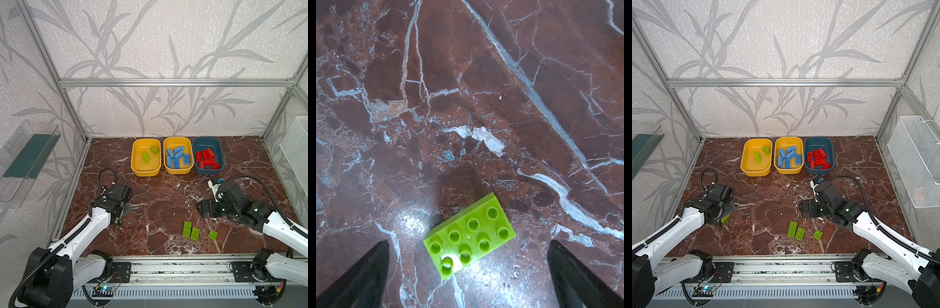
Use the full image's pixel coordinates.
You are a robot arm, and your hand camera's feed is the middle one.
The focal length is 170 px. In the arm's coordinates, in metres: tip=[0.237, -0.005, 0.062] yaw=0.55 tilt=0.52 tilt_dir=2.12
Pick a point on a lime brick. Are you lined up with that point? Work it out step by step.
Lime brick: at (468, 236)
Going straight down, the gripper lands at: (466, 229)
Gap right in the image ≈ 0.002 m
Gap up in the image ≈ -0.006 m
Image right, in the arm's axes = (cos(yaw), sin(yaw)) = (cos(0.55), sin(0.55)) = (0.853, 0.523)
Image up, in the arm's axes = (-sin(yaw), cos(yaw)) = (-0.523, 0.853)
Move = gap right · image right + gap up · image up = 0.002 · (0.853, 0.523) + (-0.006) · (-0.523, 0.853) = (0.005, -0.004) m
Target = tip + move = (0.237, -0.005) + (0.005, -0.004) = (0.242, -0.009) m
Length of the move = √(0.005² + (-0.004)²) = 0.006 m
Lined up (within 0.02 m)? 0.006 < 0.02, so yes
